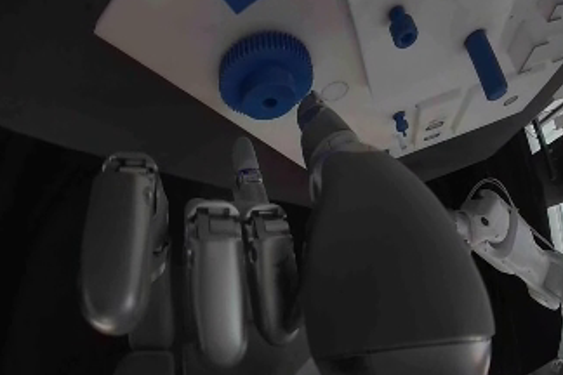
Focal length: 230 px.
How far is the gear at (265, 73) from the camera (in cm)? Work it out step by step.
Physical size: about 4.8 cm
Edges: (265, 32), (265, 120)
Apparent size = 120 - 32 = 88 px
Distance from the camera = focal length * physical size / apparent size = 230 * 4.8 / 88 = 12.5 cm
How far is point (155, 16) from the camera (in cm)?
9.2
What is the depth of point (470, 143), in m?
0.424
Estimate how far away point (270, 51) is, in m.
0.119
